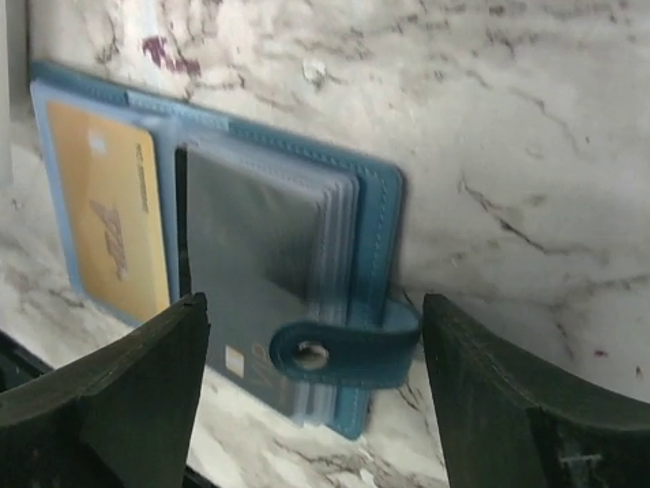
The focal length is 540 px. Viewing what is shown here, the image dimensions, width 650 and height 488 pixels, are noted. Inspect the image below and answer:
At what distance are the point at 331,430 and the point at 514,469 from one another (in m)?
0.135

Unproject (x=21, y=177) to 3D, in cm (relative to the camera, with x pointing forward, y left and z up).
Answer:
(25.3, 14.4, 3.1)

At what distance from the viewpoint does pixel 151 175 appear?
0.577ft

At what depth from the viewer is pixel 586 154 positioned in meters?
0.113

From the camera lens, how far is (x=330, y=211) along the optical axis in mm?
141

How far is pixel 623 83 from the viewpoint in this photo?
104mm

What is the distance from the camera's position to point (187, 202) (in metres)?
0.170

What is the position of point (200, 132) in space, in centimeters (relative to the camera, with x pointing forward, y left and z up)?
(16.6, 3.8, 3.4)

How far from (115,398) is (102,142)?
120 millimetres

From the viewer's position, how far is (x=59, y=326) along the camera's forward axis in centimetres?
29.8

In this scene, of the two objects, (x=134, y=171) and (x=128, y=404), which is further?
(x=134, y=171)

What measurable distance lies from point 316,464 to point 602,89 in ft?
0.566

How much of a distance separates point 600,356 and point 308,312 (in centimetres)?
7.9

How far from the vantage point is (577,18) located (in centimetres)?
10.3

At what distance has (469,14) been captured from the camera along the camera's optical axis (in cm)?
11.4

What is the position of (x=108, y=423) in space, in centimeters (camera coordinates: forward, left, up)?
(8.5, 3.4, -2.8)

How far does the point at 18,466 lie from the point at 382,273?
103 millimetres

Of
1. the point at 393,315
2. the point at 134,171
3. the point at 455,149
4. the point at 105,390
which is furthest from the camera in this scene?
the point at 134,171

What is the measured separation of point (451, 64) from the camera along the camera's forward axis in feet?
0.396

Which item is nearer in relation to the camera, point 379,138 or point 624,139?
point 624,139

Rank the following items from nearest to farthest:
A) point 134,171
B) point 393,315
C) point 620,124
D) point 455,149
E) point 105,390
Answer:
point 105,390 → point 620,124 → point 455,149 → point 393,315 → point 134,171

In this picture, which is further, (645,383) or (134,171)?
(134,171)
